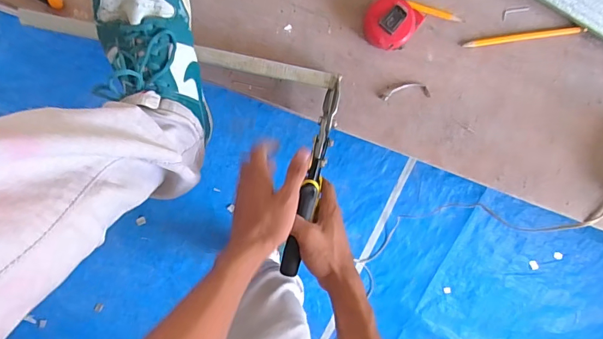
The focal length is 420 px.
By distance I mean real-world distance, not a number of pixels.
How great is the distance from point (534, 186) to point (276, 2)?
438 millimetres

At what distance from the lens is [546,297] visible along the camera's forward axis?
1412 millimetres

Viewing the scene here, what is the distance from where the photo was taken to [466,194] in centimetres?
134.8

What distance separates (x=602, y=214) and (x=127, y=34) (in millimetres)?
665

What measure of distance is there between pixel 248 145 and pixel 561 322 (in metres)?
1.229

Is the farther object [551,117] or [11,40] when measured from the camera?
[11,40]

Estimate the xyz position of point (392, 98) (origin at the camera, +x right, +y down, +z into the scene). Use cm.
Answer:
(12.4, -9.7, 56.5)

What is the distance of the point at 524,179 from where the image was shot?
0.587 meters

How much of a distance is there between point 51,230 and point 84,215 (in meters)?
0.034

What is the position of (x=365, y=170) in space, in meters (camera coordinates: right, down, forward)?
(0.206, 0.004, 1.333)

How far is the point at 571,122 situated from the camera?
58.4cm

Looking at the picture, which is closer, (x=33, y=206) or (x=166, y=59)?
(x=33, y=206)

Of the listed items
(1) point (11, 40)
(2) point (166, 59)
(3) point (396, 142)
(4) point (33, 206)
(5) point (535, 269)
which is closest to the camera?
(4) point (33, 206)

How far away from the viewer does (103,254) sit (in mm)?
1330

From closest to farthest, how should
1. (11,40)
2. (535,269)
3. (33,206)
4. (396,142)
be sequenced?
(33,206) < (396,142) < (11,40) < (535,269)

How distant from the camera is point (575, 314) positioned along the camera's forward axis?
1434mm

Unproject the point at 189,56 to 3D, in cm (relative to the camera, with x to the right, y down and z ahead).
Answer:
(-12.7, -12.8, 47.4)

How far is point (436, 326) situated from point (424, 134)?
103.8cm

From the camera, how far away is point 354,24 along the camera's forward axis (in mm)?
552

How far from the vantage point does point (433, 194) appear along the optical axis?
1.347 m

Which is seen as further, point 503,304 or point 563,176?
point 503,304

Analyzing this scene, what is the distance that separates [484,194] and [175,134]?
45.82 inches

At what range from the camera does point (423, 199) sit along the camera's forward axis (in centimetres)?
134.7
